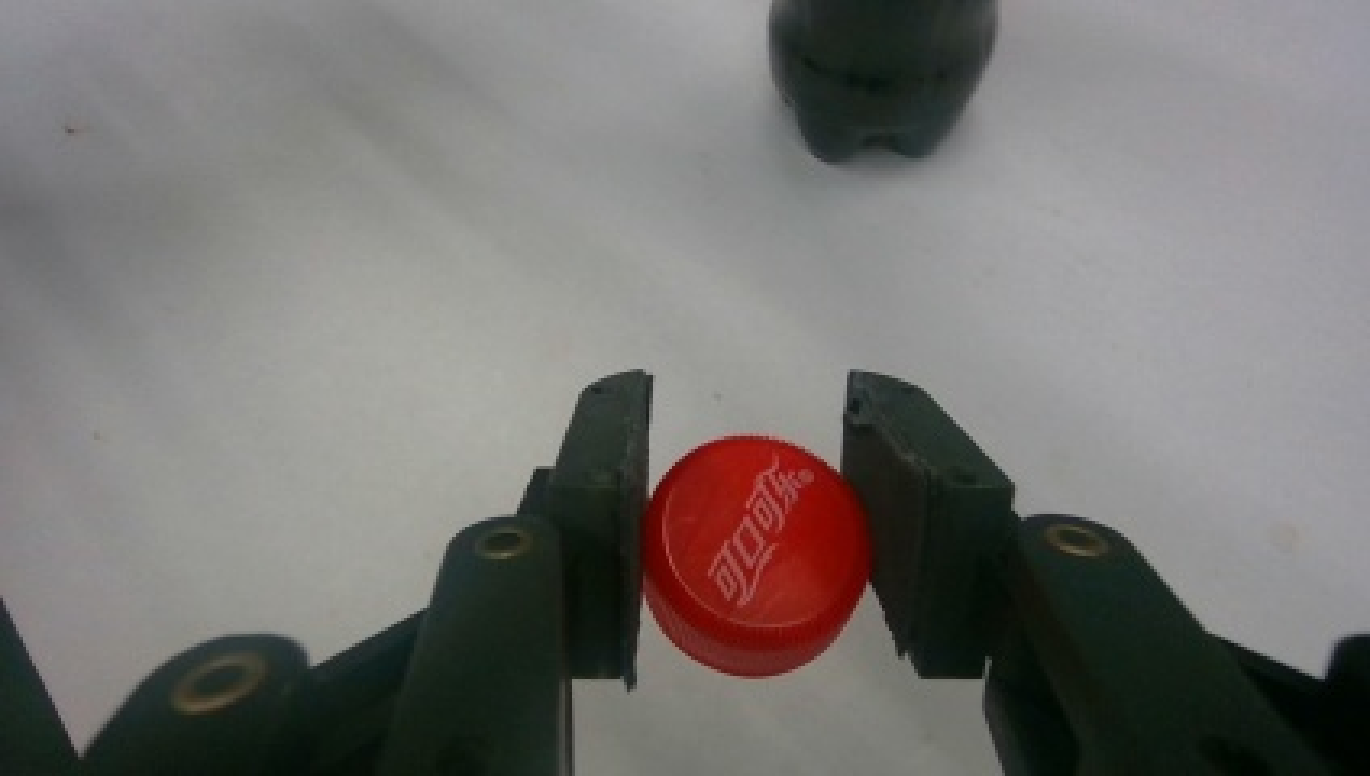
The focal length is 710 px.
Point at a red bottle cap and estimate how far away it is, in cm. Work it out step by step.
Position in the image: (751, 551)
Opposite edges: (699, 661), (805, 450)
Apparent span = √((805 - 699)² + (661 - 450)²) = 236 px
Real span ≈ 2.9 cm
Distance from the camera = focal length × real span / apparent span = 710 × 2.9 / 236 = 8.7 cm
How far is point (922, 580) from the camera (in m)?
0.076
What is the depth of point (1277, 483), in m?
0.159
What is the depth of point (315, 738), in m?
0.058
